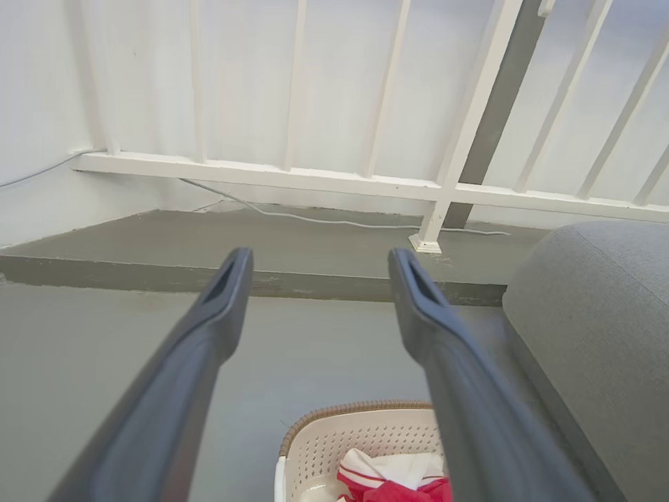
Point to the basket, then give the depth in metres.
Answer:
[344,436], 0.472 metres

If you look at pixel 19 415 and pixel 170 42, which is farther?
pixel 170 42

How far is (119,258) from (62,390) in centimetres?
28.6

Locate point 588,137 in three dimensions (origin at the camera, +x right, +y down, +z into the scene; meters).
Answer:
(0.814, -0.366, 1.107)

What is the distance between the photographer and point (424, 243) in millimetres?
936

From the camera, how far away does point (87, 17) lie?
561 millimetres

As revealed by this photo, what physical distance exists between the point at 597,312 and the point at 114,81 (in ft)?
3.283

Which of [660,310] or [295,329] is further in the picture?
[295,329]

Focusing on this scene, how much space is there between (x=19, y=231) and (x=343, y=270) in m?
0.729

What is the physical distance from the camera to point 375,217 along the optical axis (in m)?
1.060

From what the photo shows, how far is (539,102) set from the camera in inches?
38.40

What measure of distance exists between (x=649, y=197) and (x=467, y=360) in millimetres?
1224

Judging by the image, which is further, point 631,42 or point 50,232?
point 631,42

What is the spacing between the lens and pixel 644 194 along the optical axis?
3.118 feet

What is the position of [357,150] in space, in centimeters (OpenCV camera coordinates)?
(7.2, -30.5, 102.6)

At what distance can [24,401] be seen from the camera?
506 millimetres

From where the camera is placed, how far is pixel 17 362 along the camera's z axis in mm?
557

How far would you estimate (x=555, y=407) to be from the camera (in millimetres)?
599
